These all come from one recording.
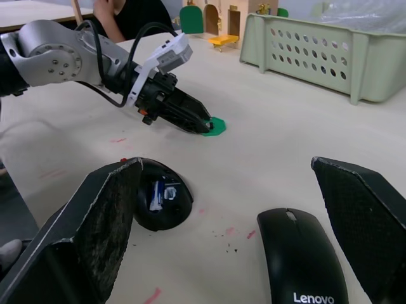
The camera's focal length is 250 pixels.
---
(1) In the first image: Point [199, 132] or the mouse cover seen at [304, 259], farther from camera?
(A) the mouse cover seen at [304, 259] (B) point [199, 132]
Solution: (B) point [199, 132]
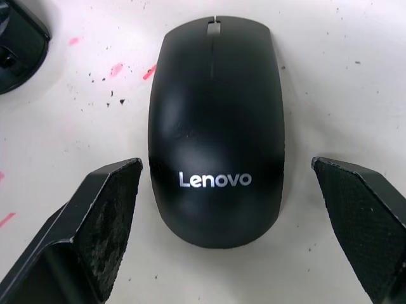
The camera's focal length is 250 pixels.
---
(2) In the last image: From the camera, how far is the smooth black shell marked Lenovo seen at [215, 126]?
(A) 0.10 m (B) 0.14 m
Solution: (A) 0.10 m
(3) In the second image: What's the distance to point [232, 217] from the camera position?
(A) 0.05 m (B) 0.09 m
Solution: (B) 0.09 m
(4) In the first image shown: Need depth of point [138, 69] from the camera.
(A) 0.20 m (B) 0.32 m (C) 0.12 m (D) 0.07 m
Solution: (B) 0.32 m
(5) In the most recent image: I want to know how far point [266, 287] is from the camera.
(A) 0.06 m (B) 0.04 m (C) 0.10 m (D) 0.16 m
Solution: (C) 0.10 m
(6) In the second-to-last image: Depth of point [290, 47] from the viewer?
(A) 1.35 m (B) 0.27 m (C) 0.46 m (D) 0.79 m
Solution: (C) 0.46 m
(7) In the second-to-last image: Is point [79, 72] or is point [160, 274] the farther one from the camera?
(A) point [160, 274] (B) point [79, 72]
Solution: (B) point [79, 72]
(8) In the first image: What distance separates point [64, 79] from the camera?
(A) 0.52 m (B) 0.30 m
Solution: (B) 0.30 m
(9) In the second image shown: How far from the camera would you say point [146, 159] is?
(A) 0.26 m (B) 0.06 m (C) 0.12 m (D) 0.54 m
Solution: (C) 0.12 m
